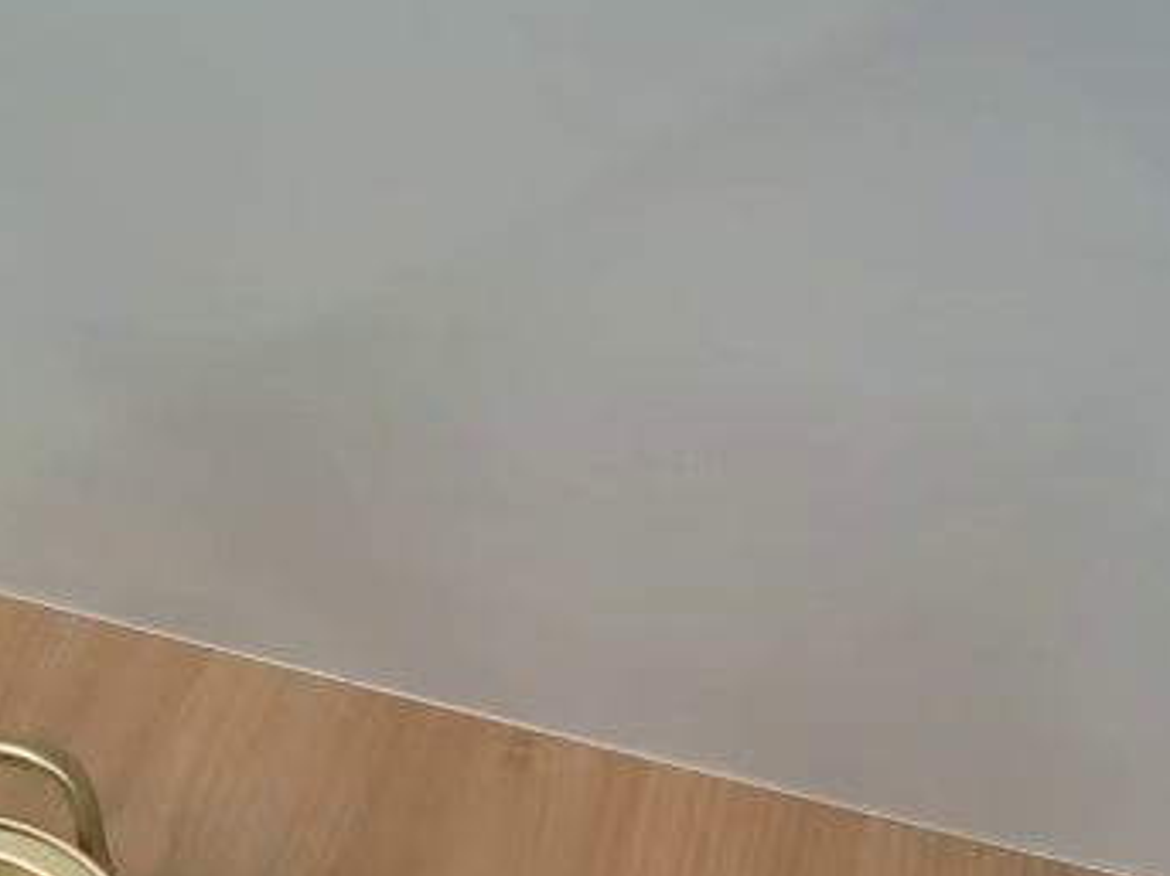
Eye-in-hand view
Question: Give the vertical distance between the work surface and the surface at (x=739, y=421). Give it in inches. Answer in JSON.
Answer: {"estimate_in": 7.4}

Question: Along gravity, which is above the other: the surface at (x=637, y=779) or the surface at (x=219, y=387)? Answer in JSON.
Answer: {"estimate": "surface at (x=219, y=387)"}

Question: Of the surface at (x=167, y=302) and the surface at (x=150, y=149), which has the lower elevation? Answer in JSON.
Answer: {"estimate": "surface at (x=167, y=302)"}

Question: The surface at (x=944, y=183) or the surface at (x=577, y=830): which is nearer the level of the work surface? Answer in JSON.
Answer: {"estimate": "surface at (x=577, y=830)"}

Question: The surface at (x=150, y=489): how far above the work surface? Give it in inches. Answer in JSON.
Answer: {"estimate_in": 3.9}

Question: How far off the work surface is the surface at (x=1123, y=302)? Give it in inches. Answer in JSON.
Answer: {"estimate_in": 9.7}

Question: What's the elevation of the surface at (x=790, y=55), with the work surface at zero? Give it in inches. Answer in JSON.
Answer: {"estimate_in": 11.5}

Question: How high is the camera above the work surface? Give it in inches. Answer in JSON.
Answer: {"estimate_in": 17.4}

